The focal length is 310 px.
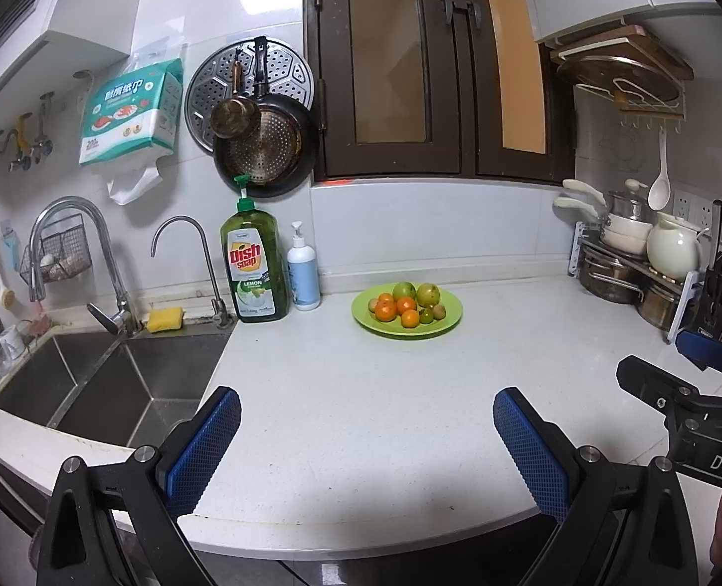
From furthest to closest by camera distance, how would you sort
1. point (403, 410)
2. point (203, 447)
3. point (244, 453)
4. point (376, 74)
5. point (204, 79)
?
1. point (376, 74)
2. point (204, 79)
3. point (403, 410)
4. point (244, 453)
5. point (203, 447)

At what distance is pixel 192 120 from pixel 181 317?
0.457m

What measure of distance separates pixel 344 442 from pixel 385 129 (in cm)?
67.0

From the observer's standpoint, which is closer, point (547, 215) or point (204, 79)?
point (204, 79)

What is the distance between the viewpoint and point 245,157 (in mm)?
544

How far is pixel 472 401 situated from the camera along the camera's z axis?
14.85 inches

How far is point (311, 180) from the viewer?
0.641 meters

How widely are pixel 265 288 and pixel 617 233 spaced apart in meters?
0.839

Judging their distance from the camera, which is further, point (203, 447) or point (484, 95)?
point (484, 95)

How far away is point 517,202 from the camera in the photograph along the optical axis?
68.1cm

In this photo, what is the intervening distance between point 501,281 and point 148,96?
938 mm

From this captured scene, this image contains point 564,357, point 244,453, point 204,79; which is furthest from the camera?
point 204,79

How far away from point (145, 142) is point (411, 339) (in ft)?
2.085

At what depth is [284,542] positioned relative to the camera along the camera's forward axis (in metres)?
0.212

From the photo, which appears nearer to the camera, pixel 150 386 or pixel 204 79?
pixel 204 79

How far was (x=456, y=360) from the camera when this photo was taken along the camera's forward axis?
0.465m

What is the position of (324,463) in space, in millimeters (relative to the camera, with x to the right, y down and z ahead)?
(-42, 192, 306)

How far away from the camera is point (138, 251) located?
63.5 centimetres

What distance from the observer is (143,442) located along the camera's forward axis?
20.90 inches

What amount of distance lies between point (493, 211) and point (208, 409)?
2.457 feet

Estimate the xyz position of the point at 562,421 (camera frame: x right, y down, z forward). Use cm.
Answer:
(26.8, 16.9, 31.7)

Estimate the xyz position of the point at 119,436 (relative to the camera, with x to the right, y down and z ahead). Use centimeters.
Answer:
(-56.6, 32.8, 48.7)

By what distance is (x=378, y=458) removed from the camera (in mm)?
309
